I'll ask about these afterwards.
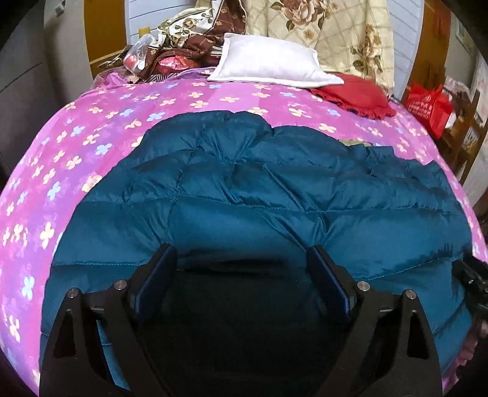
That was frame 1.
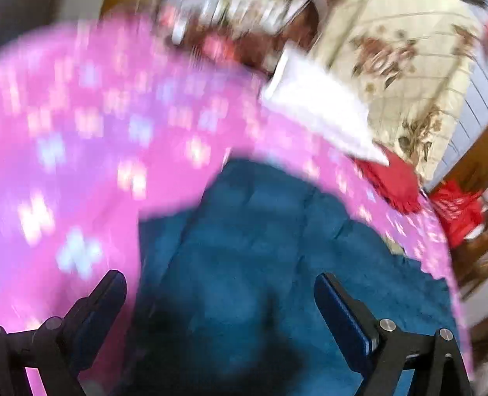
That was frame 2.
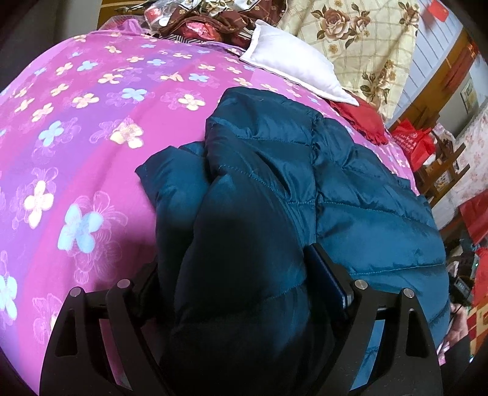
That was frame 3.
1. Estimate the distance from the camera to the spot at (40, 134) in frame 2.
About 20.4 centimetres
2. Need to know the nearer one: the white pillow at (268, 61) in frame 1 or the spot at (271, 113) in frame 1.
The spot at (271, 113) in frame 1
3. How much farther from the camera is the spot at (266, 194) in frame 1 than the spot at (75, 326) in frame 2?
7.7 centimetres
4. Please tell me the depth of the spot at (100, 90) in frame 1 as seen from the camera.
About 46.0 centimetres
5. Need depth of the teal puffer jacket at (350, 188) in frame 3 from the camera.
About 13.8 centimetres
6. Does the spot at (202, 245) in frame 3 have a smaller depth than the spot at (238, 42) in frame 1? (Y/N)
Y
